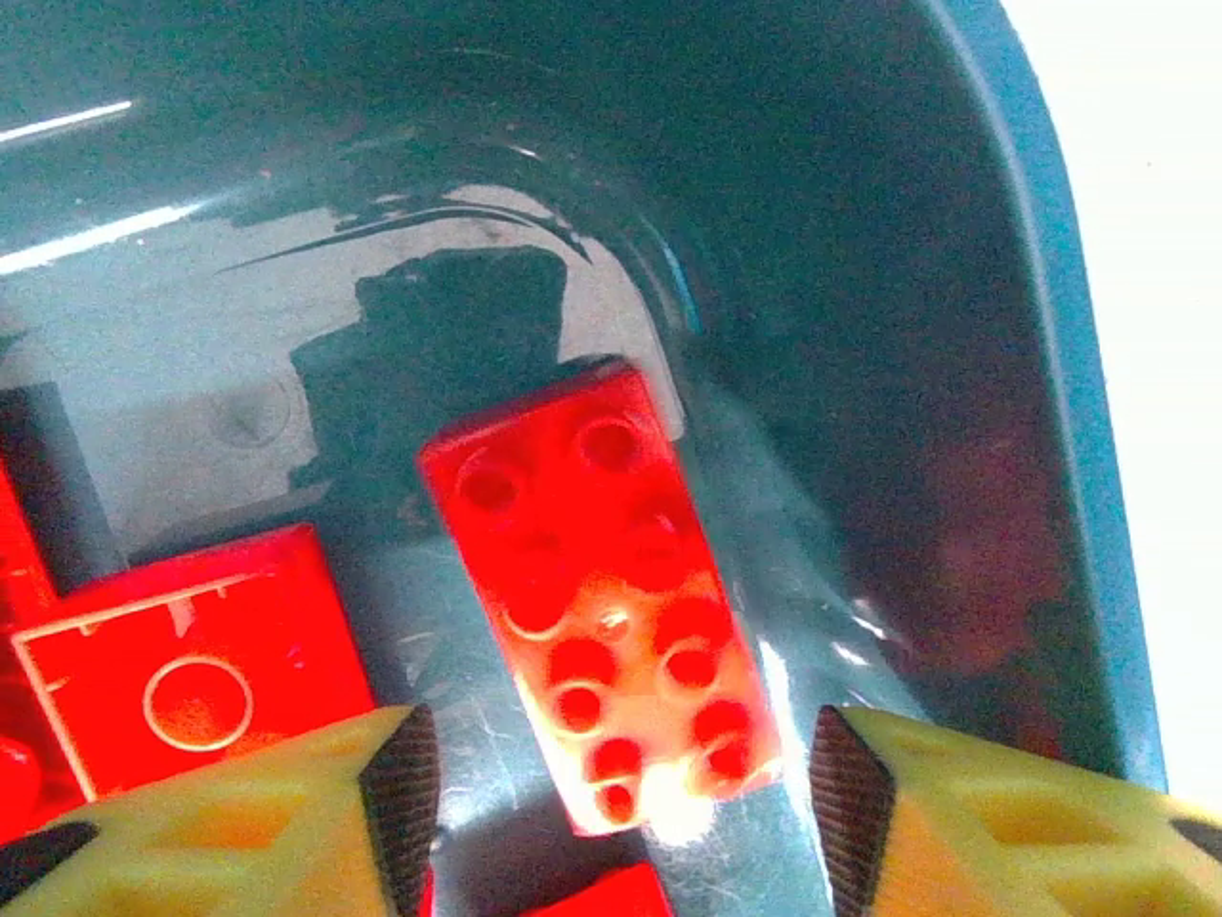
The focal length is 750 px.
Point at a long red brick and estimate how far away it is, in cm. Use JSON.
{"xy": [602, 574], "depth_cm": 10.4}
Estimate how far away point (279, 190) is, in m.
0.104
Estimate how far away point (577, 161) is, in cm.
10.7
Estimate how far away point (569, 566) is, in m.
0.103
